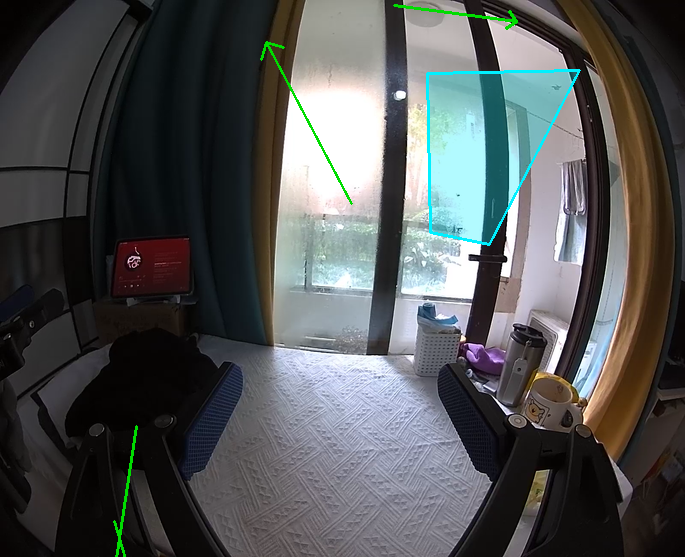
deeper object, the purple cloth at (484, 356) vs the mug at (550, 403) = purple cloth
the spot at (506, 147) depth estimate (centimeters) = 58.7
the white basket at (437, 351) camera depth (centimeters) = 58.2
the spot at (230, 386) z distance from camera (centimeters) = 9.7
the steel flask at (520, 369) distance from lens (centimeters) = 41.9
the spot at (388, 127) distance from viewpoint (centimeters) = 62.6
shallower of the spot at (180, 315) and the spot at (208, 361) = spot at (208, 361)
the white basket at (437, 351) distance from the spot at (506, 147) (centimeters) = 63.3
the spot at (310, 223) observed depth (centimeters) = 70.3
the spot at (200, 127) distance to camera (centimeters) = 49.9
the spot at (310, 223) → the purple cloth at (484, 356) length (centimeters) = 56.8
